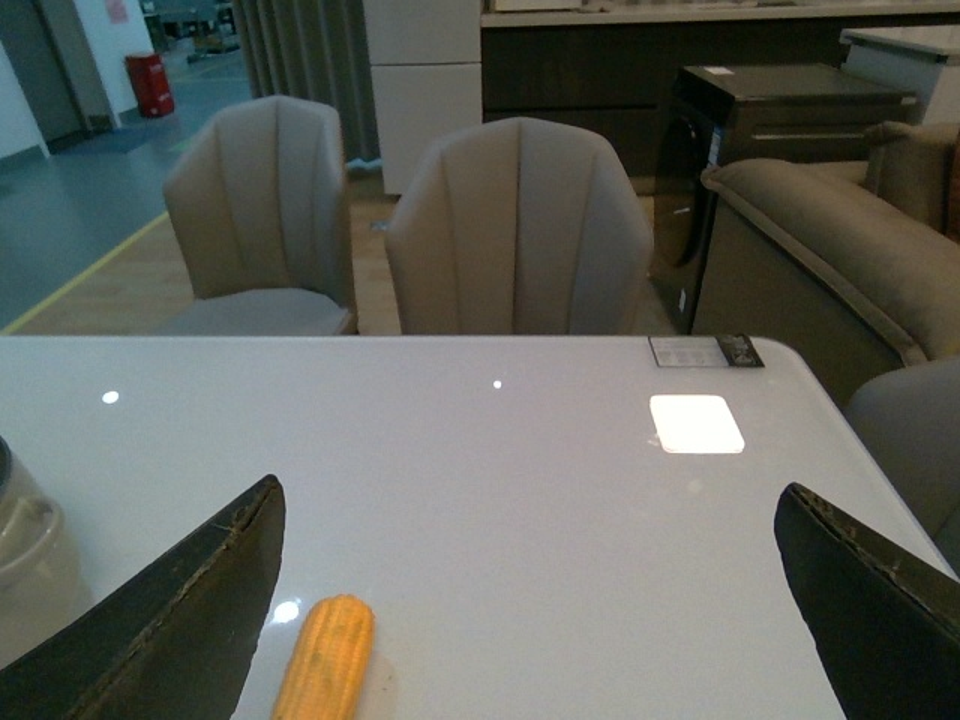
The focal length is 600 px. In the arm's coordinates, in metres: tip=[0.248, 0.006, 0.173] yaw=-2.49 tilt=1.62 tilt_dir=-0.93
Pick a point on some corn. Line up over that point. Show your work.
Corn: pixel (324, 680)
Spot straight below the gripper: below the picture
Error right in the picture ≈ -0.113 m
Error up in the picture ≈ 0.160 m
Picture right, in the arm's axes = (cos(yaw), sin(yaw)) = (cos(-2.49), sin(-2.49)) = (-0.795, -0.606)
Picture up, in the arm's axes = (-sin(yaw), cos(yaw)) = (0.606, -0.795)
Move = error right · picture right + error up · picture up = -0.113 · (-0.795, -0.606) + 0.160 · (0.606, -0.795) = (0.187, -0.059) m
Target = tip + move = (0.248, 0.006) + (0.187, -0.059) = (0.435, -0.053) m
Distance to move = √(0.187² + (-0.059)²) = 0.196 m
Lined up before the move (within 0.02 m)? 0.196 ≥ 0.02, so no
